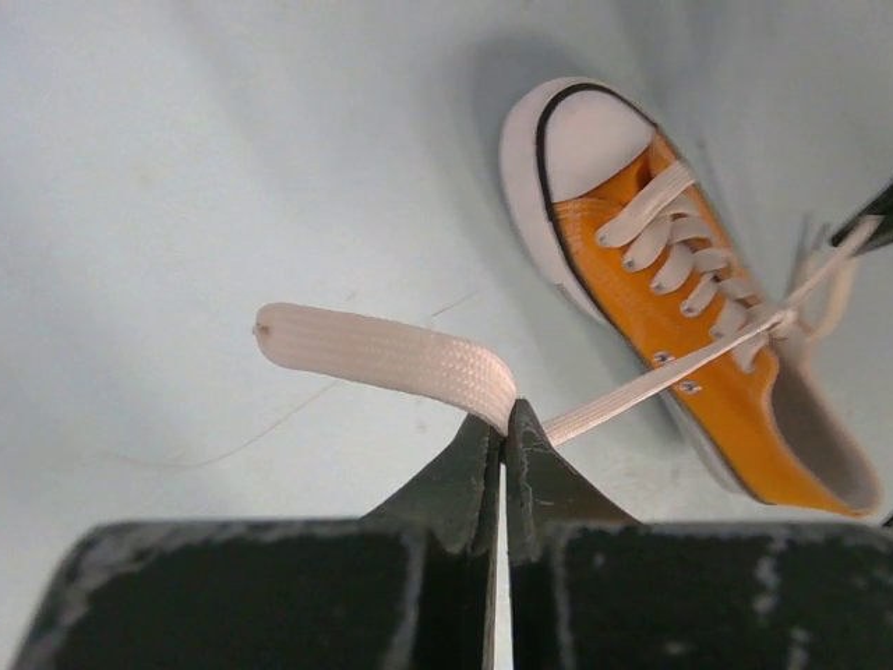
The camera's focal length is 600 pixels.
- Fingertips to the sneaker at (x=645, y=286), what's the distance? Roughly is fine. Write numbers in words.
- fifteen centimetres
